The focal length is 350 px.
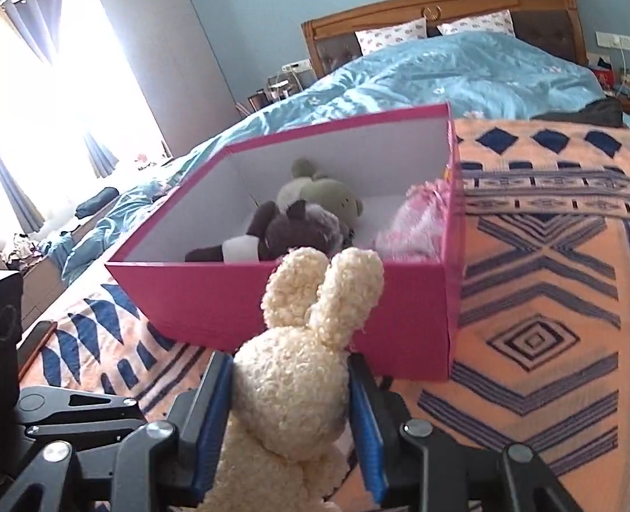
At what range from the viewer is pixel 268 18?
2142mm

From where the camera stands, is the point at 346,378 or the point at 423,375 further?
the point at 423,375

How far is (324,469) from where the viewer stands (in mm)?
106

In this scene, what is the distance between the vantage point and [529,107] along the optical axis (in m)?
0.784

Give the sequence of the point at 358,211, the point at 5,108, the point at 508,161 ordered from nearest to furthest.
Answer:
the point at 358,211 < the point at 508,161 < the point at 5,108

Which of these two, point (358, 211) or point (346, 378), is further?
point (358, 211)

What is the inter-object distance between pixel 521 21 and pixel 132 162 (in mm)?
2749

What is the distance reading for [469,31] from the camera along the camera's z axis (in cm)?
136.8

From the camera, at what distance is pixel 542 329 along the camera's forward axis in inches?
8.28

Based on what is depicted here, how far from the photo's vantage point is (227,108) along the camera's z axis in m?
2.738

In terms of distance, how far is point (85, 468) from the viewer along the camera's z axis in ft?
0.187

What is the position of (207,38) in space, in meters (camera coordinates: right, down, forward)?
(-0.857, -1.855, 2.466)

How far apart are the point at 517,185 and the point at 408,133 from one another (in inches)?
5.46

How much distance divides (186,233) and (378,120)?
0.797 ft

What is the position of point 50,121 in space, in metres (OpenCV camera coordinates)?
(-1.784, -0.963, 1.779)

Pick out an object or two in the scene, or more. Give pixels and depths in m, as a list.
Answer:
- cream curly plush rabbit (295, 391): 0.098 m
- pink pouch (415, 219): 0.287 m
- open pink box (415, 328): 0.177 m

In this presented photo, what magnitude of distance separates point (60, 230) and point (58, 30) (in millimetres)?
1491

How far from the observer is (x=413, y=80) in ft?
4.138
